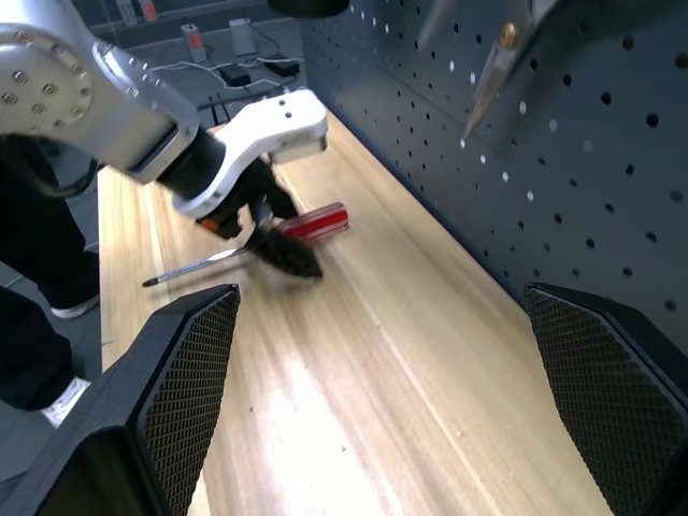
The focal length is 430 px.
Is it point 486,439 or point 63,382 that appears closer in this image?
point 486,439

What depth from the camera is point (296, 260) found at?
0.319 metres

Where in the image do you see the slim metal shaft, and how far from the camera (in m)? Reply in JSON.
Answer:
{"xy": [194, 267], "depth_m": 0.355}

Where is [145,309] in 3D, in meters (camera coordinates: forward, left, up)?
(0.337, 0.154, -0.041)

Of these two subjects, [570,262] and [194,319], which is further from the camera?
[570,262]

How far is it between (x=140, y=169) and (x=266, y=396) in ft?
0.525

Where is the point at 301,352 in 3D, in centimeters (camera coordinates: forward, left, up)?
(29.4, 2.6, -6.5)

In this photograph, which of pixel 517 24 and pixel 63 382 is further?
pixel 63 382

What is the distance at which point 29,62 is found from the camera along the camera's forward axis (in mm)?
183

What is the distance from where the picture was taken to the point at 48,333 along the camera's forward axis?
0.896m

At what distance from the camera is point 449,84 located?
0.297m

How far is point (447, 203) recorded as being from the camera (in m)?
0.359

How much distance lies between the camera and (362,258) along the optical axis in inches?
13.96

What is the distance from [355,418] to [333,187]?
0.237 meters

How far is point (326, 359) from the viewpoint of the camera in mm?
289

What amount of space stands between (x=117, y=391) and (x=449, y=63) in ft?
0.965

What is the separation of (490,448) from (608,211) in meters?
0.145

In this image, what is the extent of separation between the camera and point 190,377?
73mm
